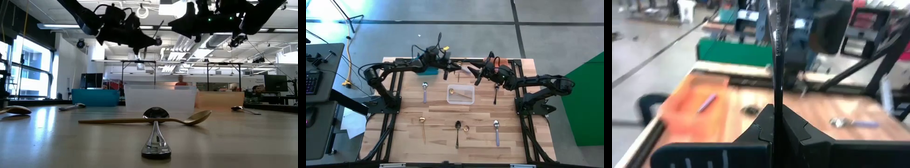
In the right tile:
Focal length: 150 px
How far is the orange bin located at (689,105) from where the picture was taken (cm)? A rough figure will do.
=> Roughly 44 cm.
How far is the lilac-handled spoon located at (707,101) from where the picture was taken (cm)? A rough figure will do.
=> Roughly 46 cm.
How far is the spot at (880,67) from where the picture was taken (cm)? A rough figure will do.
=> Roughly 58 cm.
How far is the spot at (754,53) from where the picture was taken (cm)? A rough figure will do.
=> Roughly 147 cm.
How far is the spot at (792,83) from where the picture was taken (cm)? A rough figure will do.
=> Roughly 59 cm.
